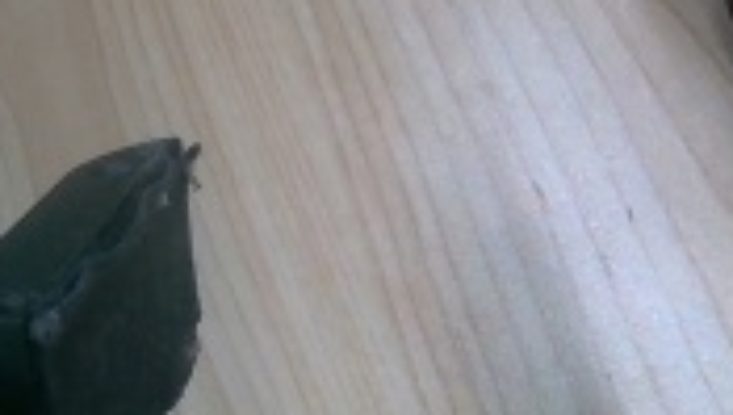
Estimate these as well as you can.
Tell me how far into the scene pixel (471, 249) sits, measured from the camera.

17 centimetres

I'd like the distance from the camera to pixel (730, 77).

18 centimetres

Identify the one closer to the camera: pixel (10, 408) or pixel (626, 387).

pixel (10, 408)

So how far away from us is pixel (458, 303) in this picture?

17 centimetres

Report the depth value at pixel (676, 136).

17 centimetres

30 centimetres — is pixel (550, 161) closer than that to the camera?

yes

